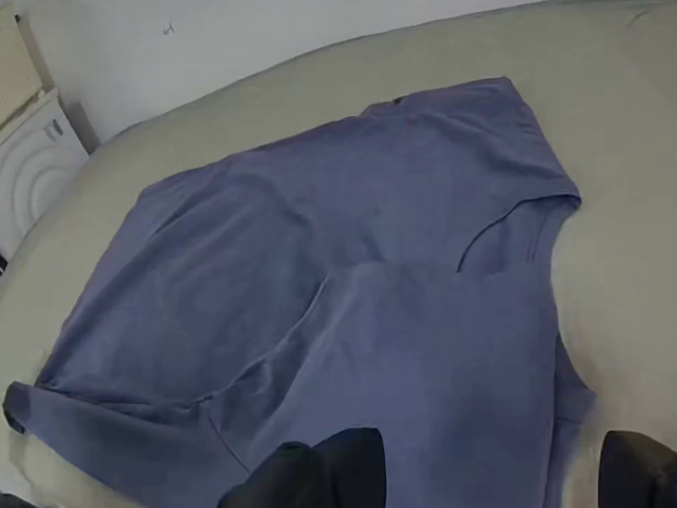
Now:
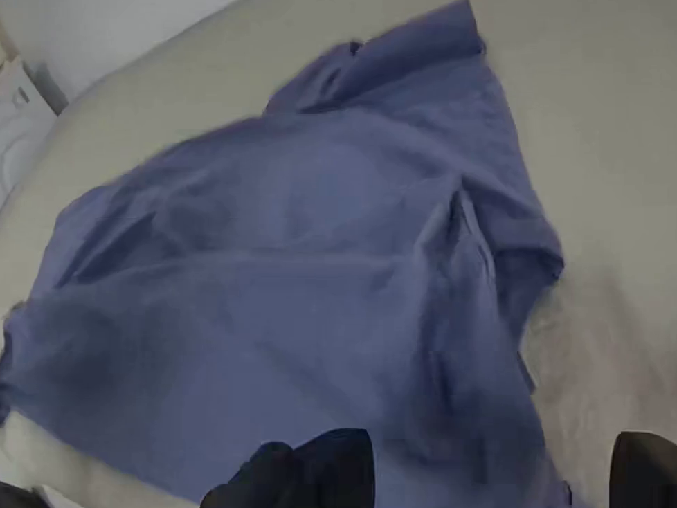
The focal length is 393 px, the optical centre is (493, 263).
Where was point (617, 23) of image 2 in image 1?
[633, 109]
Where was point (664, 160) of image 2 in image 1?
[675, 238]
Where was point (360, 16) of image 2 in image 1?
[395, 84]
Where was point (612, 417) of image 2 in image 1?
hidden
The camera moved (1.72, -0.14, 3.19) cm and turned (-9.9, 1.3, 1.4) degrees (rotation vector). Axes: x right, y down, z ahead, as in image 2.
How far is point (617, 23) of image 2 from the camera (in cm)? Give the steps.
Same point in image 1: (633, 109)
Lens distortion: too large to triangulate
Depth by eye ~ 32.6 cm
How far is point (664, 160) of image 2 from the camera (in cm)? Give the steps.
Same point in image 1: (675, 238)
Lens distortion: too large to triangulate
Depth by eye ~ 23.2 cm
